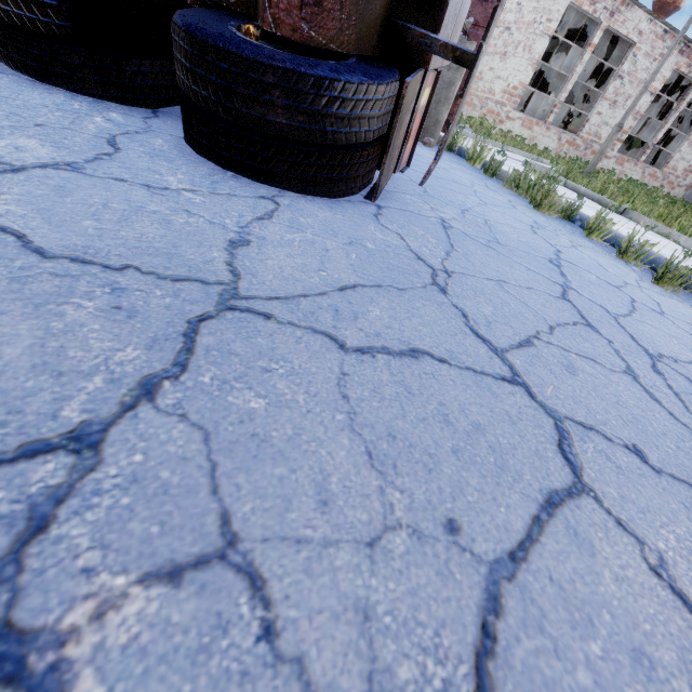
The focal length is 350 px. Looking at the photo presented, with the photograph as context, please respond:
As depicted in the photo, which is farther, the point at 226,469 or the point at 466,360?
the point at 466,360

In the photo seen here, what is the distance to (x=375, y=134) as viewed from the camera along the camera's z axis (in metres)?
2.02

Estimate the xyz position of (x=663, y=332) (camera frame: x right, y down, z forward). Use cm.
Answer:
(187, -8, 204)

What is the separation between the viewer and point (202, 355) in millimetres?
864

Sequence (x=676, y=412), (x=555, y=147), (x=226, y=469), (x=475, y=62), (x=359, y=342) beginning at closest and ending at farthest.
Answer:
(x=226, y=469) < (x=359, y=342) < (x=676, y=412) < (x=475, y=62) < (x=555, y=147)

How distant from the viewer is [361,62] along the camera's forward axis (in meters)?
2.00

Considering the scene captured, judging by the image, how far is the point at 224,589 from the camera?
524 millimetres

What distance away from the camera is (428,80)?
2354 millimetres

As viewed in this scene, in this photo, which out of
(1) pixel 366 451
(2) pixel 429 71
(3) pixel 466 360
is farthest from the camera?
(2) pixel 429 71

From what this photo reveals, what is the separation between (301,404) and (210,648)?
0.46 m

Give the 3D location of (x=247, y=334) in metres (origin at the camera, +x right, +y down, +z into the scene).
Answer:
(-0.28, -0.03, 0.97)

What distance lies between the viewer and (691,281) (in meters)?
2.82

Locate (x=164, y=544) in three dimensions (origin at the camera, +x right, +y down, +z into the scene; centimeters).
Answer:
(-29, 31, 54)

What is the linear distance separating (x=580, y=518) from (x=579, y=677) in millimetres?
333

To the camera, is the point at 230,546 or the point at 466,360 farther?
the point at 466,360

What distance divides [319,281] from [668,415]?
142 centimetres

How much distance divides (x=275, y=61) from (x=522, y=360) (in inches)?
67.1

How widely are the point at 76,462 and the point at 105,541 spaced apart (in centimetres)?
16

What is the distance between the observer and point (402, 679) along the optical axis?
0.51 metres

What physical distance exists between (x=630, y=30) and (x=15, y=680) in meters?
20.1

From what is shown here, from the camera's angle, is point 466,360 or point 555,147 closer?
point 466,360

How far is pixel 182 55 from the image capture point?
173cm

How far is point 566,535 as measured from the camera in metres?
0.78
